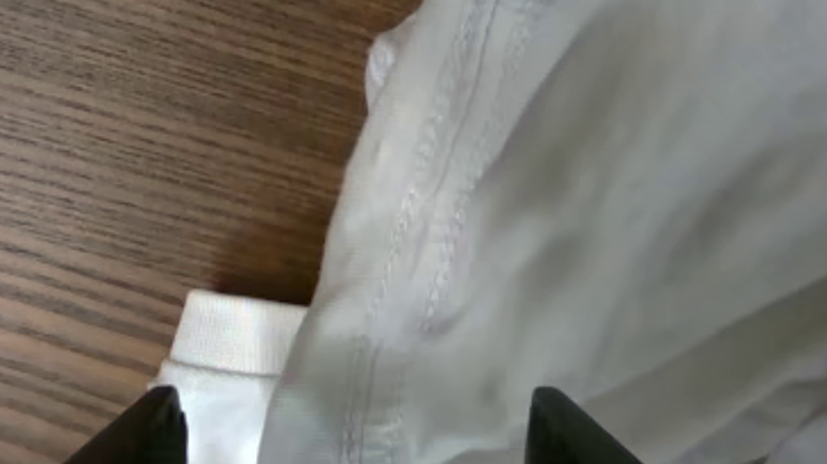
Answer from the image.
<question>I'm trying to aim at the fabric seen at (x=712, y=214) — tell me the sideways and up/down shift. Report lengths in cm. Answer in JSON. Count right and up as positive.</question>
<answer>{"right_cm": 6.6, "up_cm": 0.3}</answer>
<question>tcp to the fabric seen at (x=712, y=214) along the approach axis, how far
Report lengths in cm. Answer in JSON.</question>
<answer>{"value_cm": 4.8}</answer>
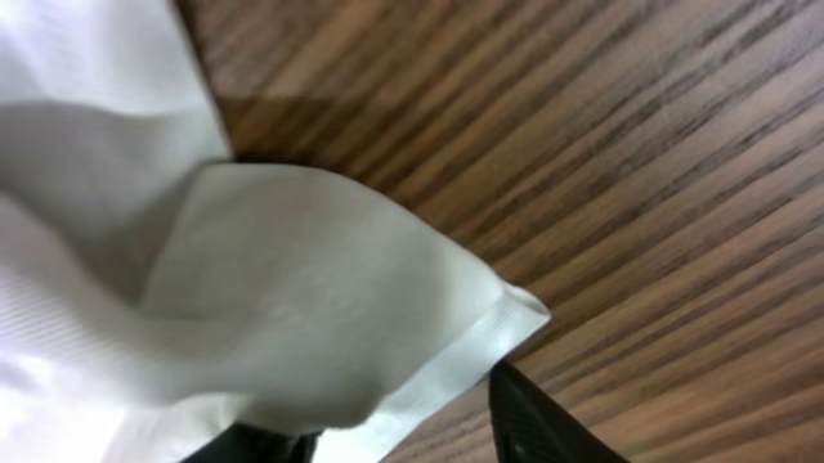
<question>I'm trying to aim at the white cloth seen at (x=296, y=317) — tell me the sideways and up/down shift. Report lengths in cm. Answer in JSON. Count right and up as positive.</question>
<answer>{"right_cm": -2.0, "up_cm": 2.5}</answer>
